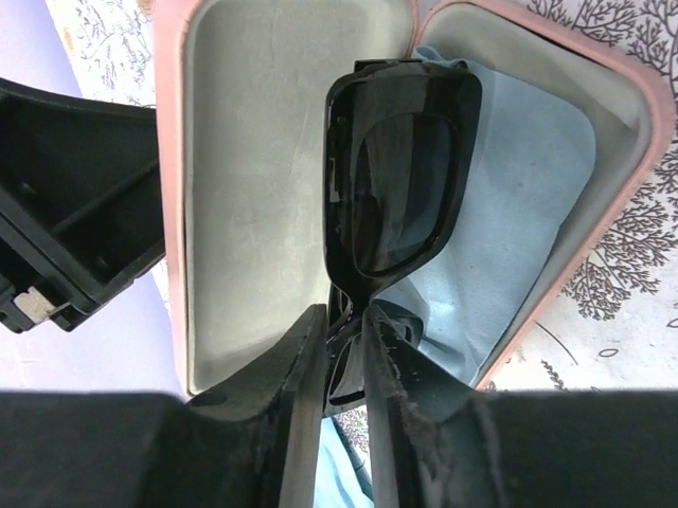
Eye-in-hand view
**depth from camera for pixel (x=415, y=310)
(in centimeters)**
18.3

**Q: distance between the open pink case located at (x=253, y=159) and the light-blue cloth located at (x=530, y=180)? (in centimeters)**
7.8

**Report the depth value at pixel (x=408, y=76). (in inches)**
4.3

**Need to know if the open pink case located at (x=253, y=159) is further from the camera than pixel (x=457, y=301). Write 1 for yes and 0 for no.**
0

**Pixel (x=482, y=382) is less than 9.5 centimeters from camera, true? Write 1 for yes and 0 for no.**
0

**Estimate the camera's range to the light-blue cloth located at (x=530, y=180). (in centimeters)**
12.9

